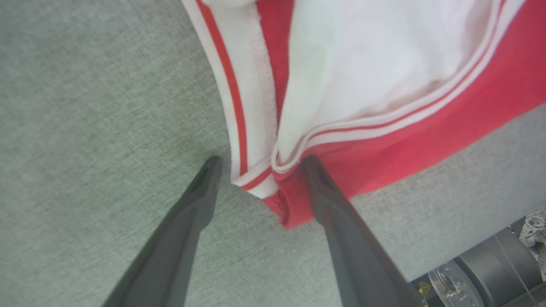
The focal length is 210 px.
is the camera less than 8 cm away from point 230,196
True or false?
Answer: False.
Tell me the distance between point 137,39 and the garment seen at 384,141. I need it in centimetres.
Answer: 11.3 cm.
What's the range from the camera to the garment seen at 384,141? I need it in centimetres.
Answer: 10.1 cm.
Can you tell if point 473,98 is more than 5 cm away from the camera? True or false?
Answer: True.
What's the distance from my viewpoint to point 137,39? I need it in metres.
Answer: 0.074 m.
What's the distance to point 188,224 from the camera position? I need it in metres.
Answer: 0.071 m.
